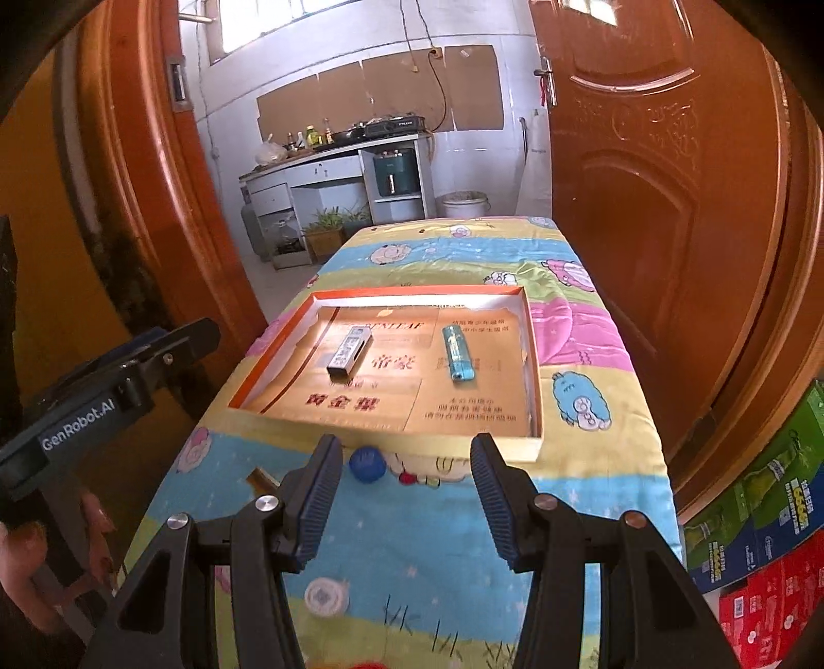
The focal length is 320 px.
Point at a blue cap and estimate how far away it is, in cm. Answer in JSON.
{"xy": [367, 463], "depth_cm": 24.4}
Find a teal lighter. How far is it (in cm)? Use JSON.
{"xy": [459, 358], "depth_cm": 31.7}
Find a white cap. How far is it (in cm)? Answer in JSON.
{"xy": [327, 598], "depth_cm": 16.5}
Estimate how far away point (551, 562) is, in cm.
5.3
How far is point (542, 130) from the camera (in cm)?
115.2
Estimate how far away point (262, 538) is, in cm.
6.1
